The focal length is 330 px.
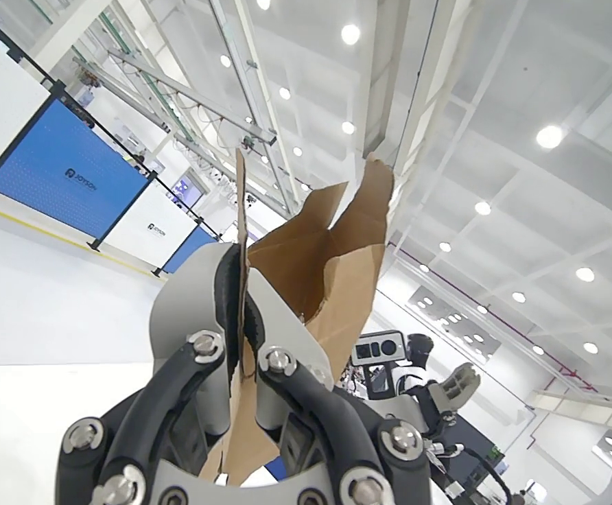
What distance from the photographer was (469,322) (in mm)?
7407

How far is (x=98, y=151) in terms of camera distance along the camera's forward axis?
112.14 inches

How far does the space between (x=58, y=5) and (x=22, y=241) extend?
4.075 meters

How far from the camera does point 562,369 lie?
6.840m

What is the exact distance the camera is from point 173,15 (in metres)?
4.932

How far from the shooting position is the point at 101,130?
2.810 meters

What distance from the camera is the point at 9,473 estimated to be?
267mm

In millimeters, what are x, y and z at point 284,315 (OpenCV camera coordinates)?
(-7, 21, 108)

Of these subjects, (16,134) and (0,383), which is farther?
(16,134)

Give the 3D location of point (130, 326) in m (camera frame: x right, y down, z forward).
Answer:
(-1.456, 0.618, 2.499)

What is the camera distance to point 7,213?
92.79 inches

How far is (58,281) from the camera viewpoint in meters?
2.143

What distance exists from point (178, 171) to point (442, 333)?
6.325 m

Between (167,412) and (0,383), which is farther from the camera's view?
(0,383)

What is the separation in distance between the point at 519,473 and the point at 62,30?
876.4 centimetres

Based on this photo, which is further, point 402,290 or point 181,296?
point 402,290

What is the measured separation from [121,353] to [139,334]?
0.470 metres

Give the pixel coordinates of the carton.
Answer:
[342,260]
